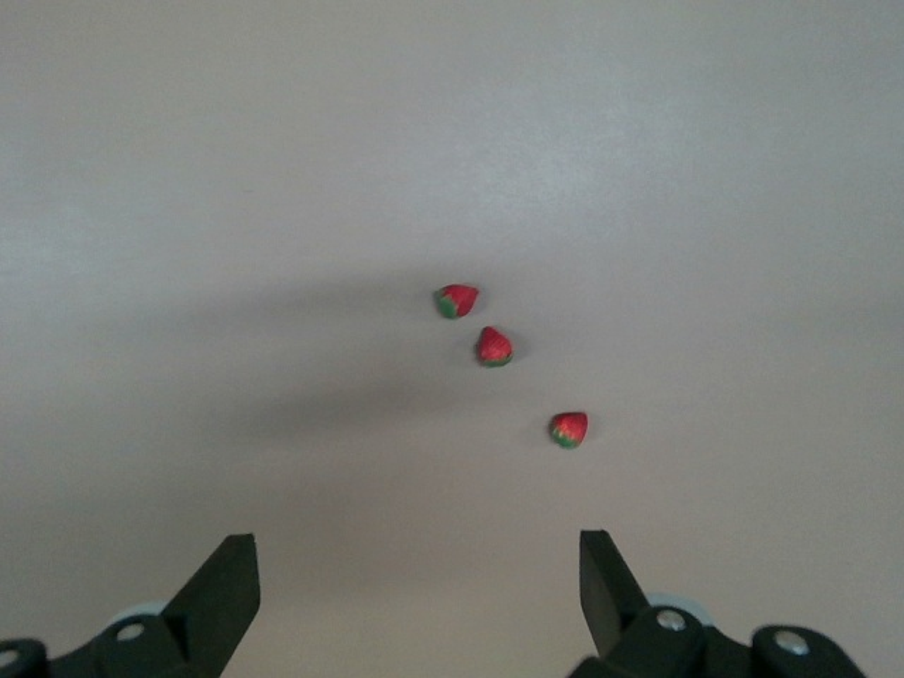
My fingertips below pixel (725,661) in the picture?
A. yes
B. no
B. no

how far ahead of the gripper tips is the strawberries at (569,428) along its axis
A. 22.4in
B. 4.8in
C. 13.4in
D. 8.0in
C. 13.4in

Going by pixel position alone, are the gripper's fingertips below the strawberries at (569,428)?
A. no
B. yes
B. yes

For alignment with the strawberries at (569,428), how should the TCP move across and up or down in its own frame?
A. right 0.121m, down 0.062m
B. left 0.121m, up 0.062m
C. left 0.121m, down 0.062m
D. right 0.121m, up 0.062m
A. right 0.121m, down 0.062m

